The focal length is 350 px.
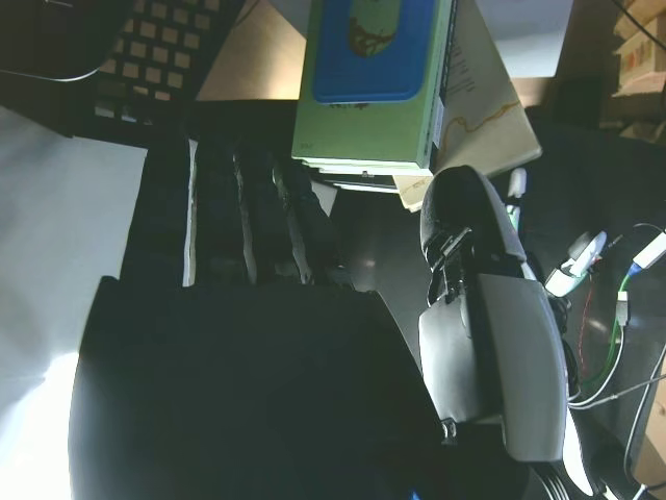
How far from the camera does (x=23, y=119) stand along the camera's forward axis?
33.7cm

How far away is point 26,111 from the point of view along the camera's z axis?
336 mm

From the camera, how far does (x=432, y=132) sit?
1.606ft

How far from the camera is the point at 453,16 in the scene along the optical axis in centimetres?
48.7

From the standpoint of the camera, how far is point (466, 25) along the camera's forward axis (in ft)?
1.611
